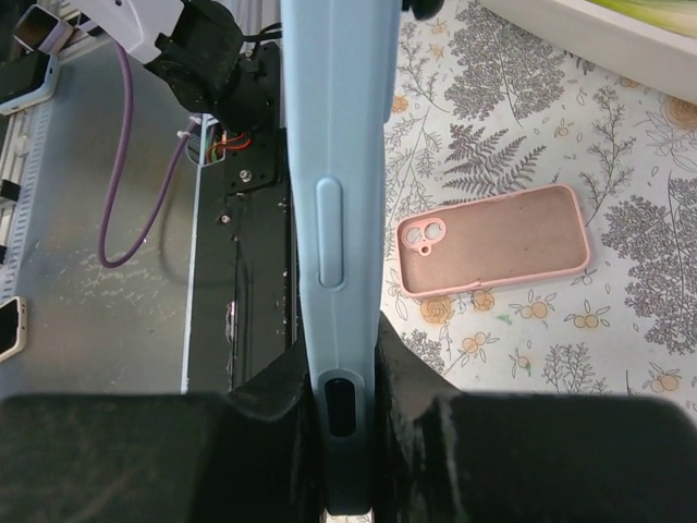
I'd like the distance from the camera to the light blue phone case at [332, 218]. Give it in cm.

around 6.6 cm

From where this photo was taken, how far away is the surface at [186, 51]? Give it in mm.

around 375 mm

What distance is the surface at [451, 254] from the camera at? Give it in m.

around 0.370 m

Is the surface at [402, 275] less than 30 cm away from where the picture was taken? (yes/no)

no

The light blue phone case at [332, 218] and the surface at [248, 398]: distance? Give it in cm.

around 3.5 cm

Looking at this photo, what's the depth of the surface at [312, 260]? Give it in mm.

around 70 mm

